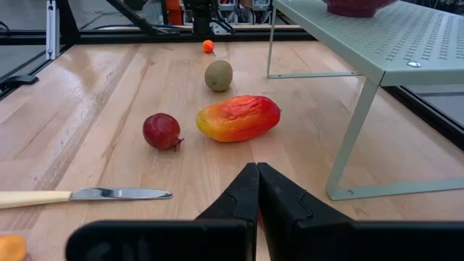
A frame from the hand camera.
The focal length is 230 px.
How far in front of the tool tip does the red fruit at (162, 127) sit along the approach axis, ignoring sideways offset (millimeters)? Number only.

188

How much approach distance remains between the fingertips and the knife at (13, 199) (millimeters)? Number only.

108

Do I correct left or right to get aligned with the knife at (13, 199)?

left

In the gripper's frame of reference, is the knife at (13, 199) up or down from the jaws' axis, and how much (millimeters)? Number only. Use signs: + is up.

-98

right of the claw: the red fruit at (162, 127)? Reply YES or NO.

NO

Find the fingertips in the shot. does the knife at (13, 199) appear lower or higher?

lower

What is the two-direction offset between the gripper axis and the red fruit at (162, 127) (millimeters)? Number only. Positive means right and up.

(-103, -47)

